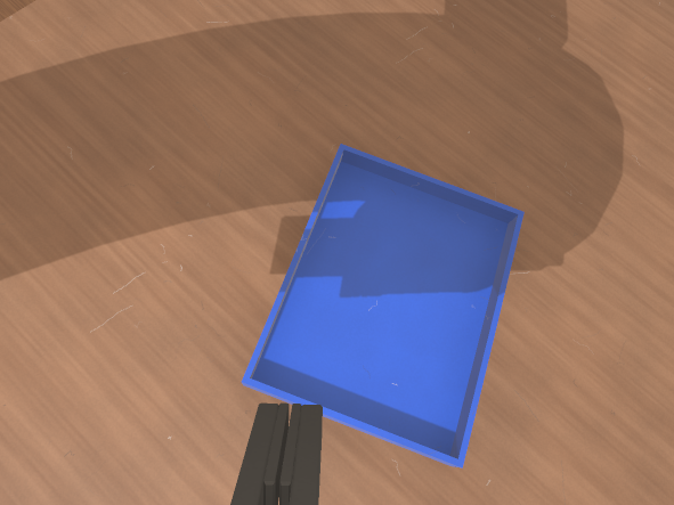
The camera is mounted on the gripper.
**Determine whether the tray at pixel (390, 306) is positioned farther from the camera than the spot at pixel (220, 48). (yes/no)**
No

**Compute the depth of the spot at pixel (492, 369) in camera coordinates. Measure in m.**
The depth is 0.212 m.

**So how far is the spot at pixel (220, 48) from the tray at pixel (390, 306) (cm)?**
Estimated: 15.1 cm.

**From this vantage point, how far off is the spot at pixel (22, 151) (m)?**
Roughly 0.220 m from the viewpoint.

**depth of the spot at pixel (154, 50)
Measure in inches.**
I'd say 9.7 in.

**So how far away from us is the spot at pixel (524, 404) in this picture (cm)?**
The spot at pixel (524, 404) sits about 20.9 cm away.

